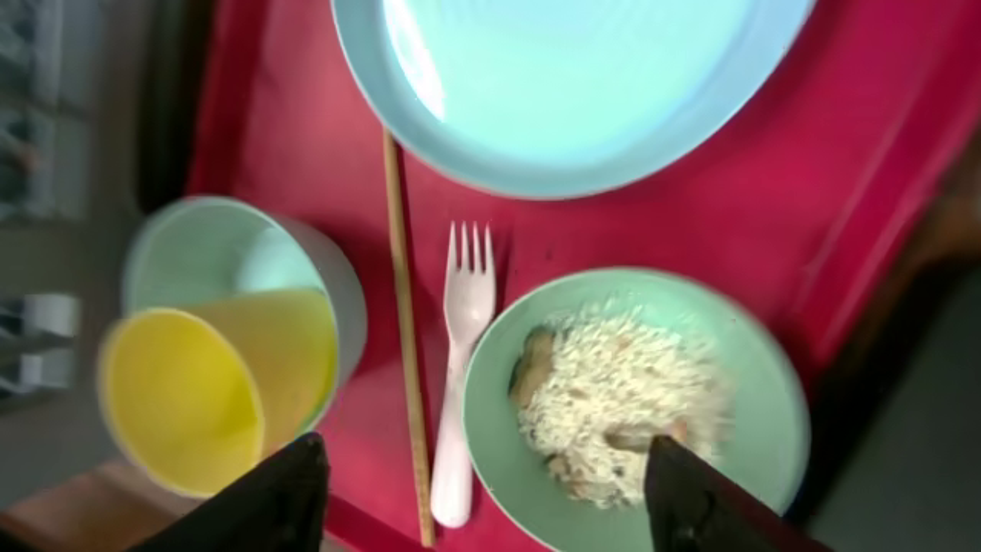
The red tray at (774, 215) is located 6 in from the end effector's fingertips.
